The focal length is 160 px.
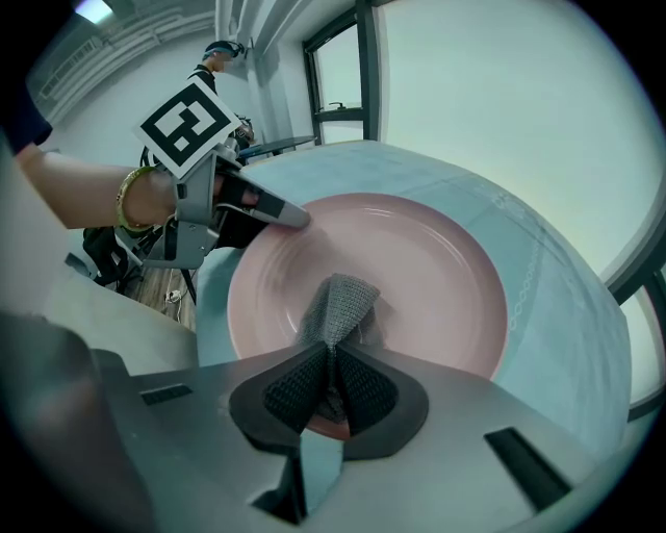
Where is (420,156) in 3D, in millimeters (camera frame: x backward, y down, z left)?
(-475, -400, -325)

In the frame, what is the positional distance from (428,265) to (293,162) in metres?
0.531

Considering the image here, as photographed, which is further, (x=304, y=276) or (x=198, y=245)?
(x=304, y=276)

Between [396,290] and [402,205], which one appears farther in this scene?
[402,205]

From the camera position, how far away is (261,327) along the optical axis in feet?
0.407

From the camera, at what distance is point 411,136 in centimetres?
76.7

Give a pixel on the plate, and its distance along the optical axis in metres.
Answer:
(416, 282), 0.158 metres

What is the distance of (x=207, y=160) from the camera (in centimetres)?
8.4

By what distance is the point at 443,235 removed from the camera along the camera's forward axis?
0.171 meters

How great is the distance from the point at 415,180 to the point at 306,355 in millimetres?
405

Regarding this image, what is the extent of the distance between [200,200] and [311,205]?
0.133m

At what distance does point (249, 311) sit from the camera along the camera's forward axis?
127 millimetres

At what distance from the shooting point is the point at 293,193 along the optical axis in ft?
1.032

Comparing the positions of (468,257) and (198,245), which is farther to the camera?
(468,257)

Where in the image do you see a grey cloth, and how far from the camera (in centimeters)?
[338,305], 11.1 centimeters

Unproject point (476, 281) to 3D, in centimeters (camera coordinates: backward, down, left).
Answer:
(-13.1, 1.9, -14.9)

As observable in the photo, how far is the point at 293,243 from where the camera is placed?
18.4 centimetres

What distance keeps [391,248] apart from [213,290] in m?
0.229

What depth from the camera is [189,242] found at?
11.2cm
